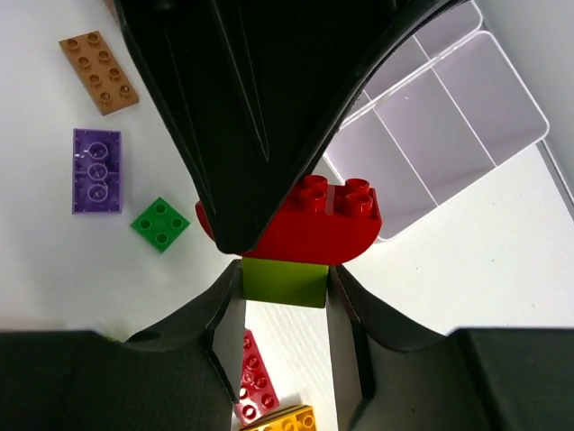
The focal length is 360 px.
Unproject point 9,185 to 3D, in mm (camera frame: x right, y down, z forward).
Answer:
(-199, -22, 255)

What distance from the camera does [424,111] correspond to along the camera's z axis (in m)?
0.292

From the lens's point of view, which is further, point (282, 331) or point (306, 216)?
point (282, 331)

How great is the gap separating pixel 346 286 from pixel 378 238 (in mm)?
170

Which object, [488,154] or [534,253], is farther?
[534,253]

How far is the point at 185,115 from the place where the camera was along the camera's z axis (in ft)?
0.324

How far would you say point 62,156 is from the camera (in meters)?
0.270

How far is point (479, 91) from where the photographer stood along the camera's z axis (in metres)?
0.294

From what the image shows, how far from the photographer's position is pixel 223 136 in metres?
0.101

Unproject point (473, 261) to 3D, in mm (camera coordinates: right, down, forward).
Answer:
(210, 52, 392)

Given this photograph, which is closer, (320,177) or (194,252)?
(320,177)

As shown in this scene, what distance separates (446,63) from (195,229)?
0.252 m

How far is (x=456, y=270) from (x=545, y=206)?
0.601 feet

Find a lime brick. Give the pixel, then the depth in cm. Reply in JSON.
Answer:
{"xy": [287, 286], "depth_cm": 13.3}

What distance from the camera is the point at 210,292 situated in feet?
0.352

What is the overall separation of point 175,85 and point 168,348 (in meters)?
0.068

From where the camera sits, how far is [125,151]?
28.7 centimetres

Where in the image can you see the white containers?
(467, 116)

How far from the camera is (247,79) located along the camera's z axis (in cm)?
9.1
